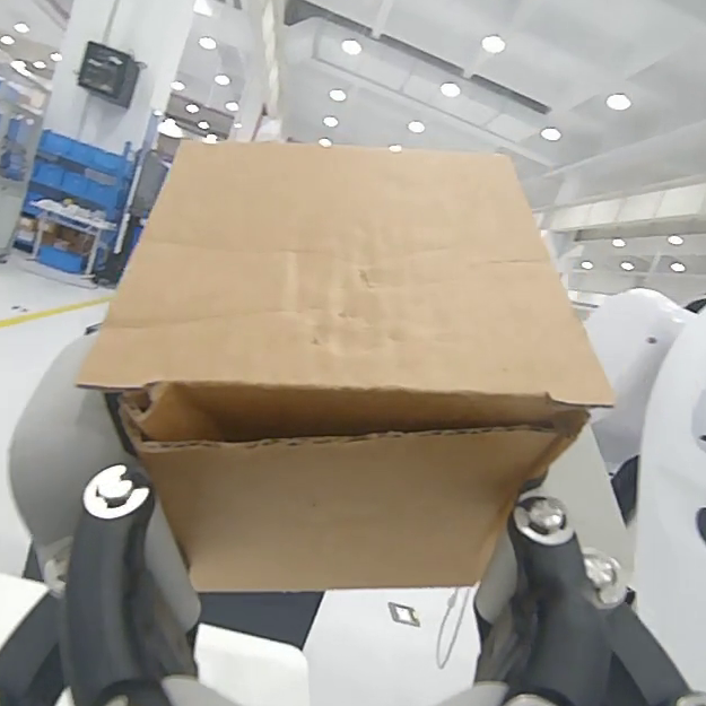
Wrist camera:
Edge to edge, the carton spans 8.0 centimeters.
